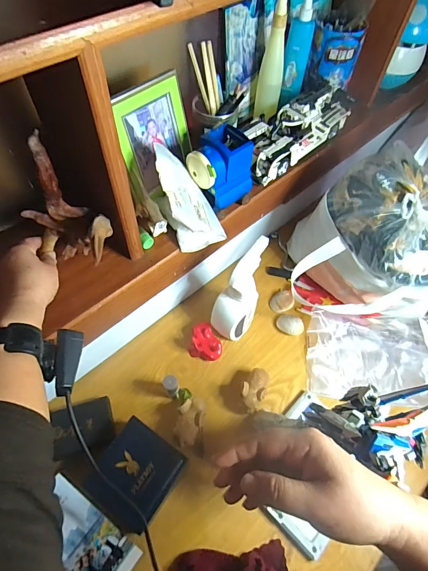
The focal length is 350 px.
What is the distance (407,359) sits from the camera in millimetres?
678

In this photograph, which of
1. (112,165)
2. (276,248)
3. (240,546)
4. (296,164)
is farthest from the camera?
(276,248)

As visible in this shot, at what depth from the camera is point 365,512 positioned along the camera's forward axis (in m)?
0.23

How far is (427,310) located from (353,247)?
30.5 centimetres

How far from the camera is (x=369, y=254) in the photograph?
535 mm

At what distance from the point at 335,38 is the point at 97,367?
2.417 ft

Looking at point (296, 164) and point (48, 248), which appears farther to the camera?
point (296, 164)

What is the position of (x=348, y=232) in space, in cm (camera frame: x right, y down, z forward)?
(21.5, -8.4, 56.0)

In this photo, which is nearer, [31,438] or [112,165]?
[31,438]

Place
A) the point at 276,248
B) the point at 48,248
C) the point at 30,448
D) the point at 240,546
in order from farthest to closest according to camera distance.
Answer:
the point at 276,248
the point at 240,546
the point at 48,248
the point at 30,448

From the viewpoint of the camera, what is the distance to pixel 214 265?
76.1 centimetres

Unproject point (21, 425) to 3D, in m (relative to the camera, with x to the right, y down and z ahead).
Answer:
(-0.161, 0.117, 0.291)

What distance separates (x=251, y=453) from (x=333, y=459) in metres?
0.06

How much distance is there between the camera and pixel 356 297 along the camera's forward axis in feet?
2.14

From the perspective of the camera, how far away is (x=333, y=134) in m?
0.69

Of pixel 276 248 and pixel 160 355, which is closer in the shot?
pixel 160 355

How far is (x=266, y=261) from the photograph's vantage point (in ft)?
2.62

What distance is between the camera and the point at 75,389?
0.63m

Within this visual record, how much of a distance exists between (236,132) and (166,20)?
0.24m

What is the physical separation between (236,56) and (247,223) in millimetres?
283

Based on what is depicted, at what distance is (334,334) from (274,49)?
20.27 inches

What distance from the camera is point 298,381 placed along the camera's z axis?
0.67 meters

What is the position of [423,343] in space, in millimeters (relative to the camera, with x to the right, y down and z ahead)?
(408, 113, 681)
